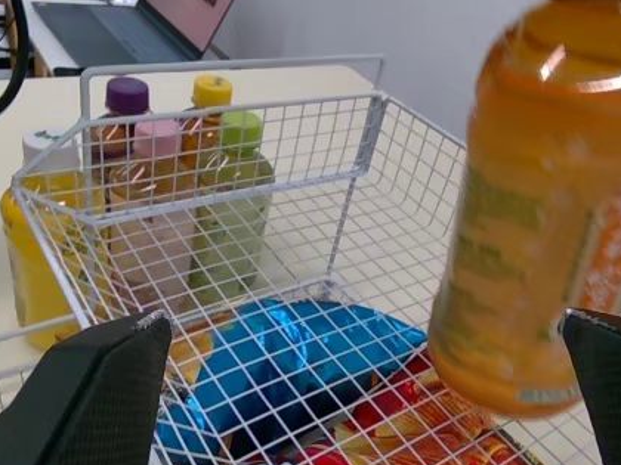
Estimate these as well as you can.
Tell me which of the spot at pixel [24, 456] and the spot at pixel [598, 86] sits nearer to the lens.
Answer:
spot at pixel [24, 456]
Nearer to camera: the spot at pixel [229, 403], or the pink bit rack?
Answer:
pink bit rack not found
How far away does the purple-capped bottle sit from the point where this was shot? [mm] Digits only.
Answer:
419
